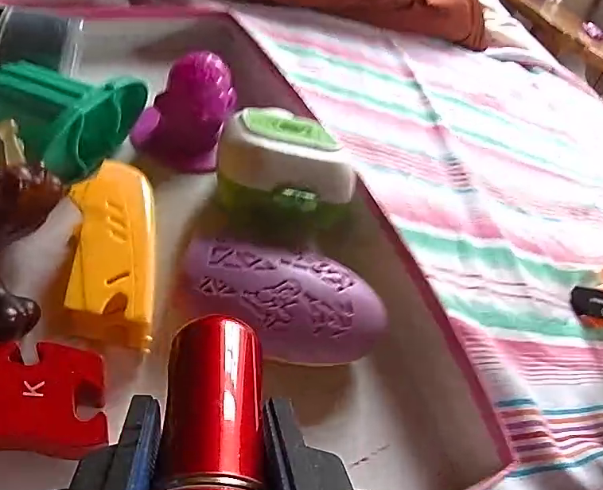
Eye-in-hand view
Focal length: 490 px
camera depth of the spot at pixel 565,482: 177 mm
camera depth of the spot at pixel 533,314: 247 mm
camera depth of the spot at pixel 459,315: 213 mm
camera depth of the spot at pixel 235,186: 171 mm
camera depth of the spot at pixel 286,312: 152 mm
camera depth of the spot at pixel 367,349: 161 mm
